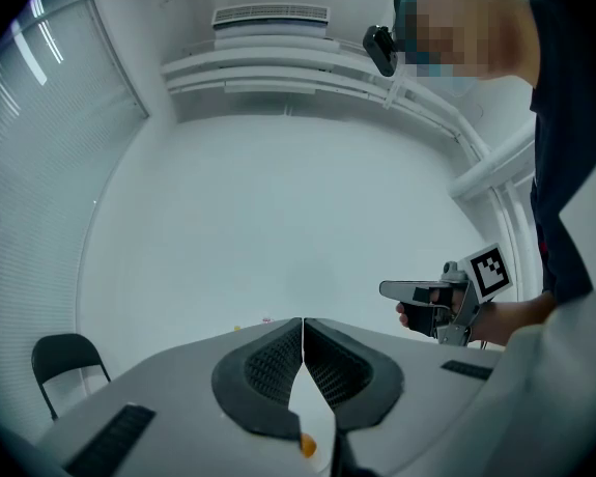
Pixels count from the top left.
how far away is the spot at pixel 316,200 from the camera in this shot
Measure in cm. I'd say 97.1 cm.
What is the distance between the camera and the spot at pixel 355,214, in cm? Estimated at 96.6 cm.
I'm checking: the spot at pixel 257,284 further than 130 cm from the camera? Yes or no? no
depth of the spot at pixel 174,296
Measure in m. I'd say 0.716 m.
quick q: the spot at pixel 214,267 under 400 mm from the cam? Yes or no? no
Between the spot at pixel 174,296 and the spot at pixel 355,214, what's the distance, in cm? It's about 118.8 cm.
